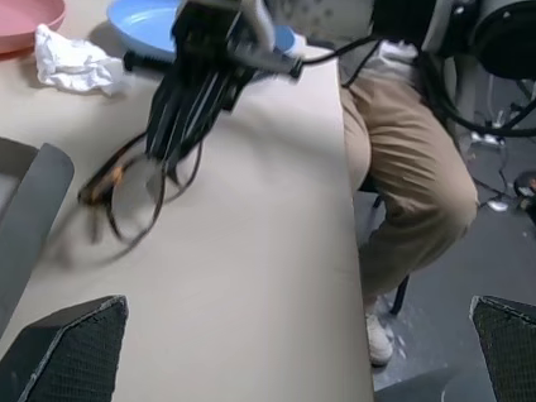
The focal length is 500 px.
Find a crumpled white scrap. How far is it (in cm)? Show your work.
Pixel: (76, 63)
Opposite edges: (35, 51), (123, 85)
Apparent size = √((123 - 35)² + (85 - 51)²) = 94 px
Real size ≈ 7.4 cm
Depth = focal length × real size / apparent size = 500 × 7.4 / 94 = 39.4 cm
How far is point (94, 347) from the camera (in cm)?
8.5
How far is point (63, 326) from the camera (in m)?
0.076
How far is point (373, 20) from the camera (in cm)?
33.6
